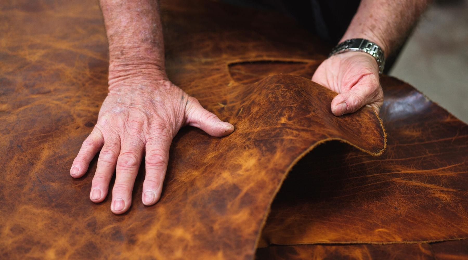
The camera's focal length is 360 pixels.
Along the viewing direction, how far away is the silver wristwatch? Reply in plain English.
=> From the lens, the silver wristwatch is about 48.2 cm away.
